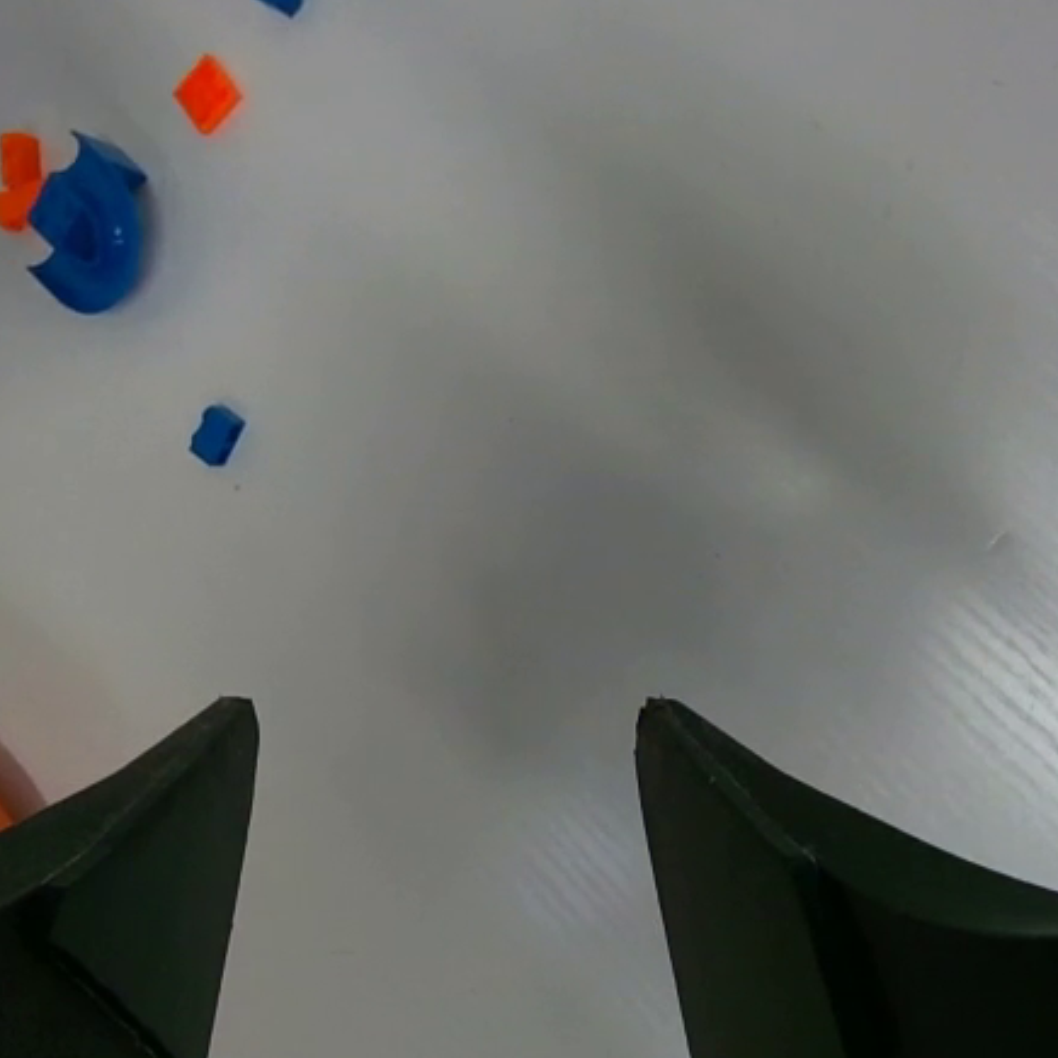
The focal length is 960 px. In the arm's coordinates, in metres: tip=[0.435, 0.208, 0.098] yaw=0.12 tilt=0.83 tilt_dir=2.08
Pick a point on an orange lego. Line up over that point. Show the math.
Orange lego: at (209, 95)
Where the gripper would land: (613, 620)
Error right in the image ≈ -0.121 m
Error up in the image ≈ 0.151 m
Image right, in the arm's axes = (cos(yaw), sin(yaw)) = (cos(0.12), sin(0.12)) = (0.993, 0.120)
Image up, in the arm's axes = (-sin(yaw), cos(yaw)) = (-0.120, 0.993)
Move = error right * image right + error up * image up = -0.121 * (0.993, 0.120) + 0.151 * (-0.120, 0.993) = (-0.138, 0.135) m
Goal = tip + move = (0.435, 0.208) + (-0.138, 0.135) = (0.297, 0.343) m
Distance to move = sqrt((-0.138)^2 + 0.135^2) = 0.193 m
Lined up already (within 0.02 m)? 0.193 >= 0.02, so no
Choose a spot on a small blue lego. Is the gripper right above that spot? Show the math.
Small blue lego: at (214, 438)
Where the gripper would land: (613, 620)
Error right in the image ≈ -0.121 m
Error up in the image ≈ 0.051 m
Image right, in the arm's axes = (cos(yaw), sin(yaw)) = (cos(0.12), sin(0.12)) = (0.993, 0.120)
Image up, in the arm's axes = (-sin(yaw), cos(yaw)) = (-0.120, 0.993)
Move = error right * image right + error up * image up = -0.121 * (0.993, 0.120) + 0.051 * (-0.120, 0.993) = (-0.126, 0.036) m
Goal = tip + move = (0.435, 0.208) + (-0.126, 0.036) = (0.309, 0.244) m
Distance to move = sqrt((-0.126)^2 + 0.036^2) = 0.131 m
Lined up (within 0.02 m)? 0.131 >= 0.02, so no
